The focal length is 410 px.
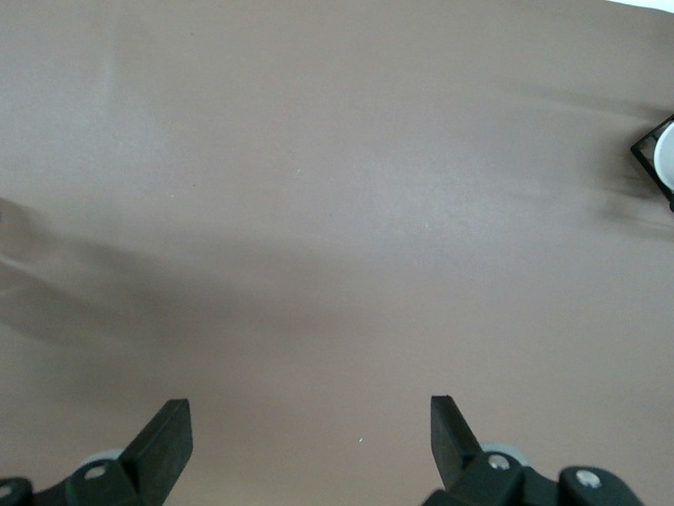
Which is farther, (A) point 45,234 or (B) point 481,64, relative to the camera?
(A) point 45,234

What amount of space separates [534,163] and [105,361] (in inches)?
26.74

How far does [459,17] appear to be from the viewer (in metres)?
0.54

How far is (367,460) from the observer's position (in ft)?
1.95

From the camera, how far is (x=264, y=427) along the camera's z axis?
0.60 m

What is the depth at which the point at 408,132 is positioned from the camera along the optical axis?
55.3cm

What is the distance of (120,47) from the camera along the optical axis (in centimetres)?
57.0

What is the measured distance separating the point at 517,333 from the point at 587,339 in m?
0.10

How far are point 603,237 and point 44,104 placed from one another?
809mm

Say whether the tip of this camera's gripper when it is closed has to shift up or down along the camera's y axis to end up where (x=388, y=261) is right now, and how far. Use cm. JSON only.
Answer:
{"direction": "up", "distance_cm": 5.0}

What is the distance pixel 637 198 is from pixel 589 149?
0.09 m

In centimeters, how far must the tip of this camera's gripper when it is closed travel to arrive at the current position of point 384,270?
41.5

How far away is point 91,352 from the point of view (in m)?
0.61

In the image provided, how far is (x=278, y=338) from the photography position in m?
0.59

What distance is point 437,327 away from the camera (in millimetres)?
572

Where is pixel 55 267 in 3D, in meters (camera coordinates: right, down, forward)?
(-0.424, 0.019, 0.603)

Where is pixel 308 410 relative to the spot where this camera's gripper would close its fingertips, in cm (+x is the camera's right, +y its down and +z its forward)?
(-3.5, 16.8, 43.1)

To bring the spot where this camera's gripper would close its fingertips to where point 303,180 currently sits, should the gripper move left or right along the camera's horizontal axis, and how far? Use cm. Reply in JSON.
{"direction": "left", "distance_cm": 3.9}

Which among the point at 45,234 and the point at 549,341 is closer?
the point at 549,341

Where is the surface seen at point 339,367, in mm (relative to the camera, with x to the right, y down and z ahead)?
(0, 162, 586)

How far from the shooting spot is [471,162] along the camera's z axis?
551 mm

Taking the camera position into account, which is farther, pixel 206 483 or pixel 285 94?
pixel 206 483

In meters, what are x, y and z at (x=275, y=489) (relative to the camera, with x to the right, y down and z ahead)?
(-0.097, 0.353, 0.608)

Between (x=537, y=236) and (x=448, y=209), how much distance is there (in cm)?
12.7

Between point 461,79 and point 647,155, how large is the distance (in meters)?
0.26
